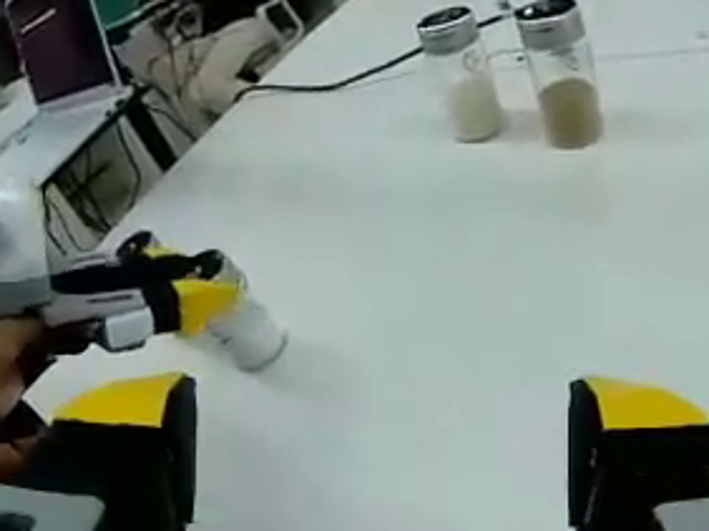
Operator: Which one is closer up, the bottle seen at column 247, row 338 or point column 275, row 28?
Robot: the bottle seen at column 247, row 338
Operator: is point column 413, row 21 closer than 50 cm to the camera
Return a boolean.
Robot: false
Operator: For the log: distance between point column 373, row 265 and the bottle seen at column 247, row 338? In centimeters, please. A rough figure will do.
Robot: 12 cm
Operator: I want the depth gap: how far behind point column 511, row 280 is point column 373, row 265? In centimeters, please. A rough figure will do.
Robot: 7 cm
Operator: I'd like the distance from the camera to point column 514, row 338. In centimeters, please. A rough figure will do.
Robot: 33 cm
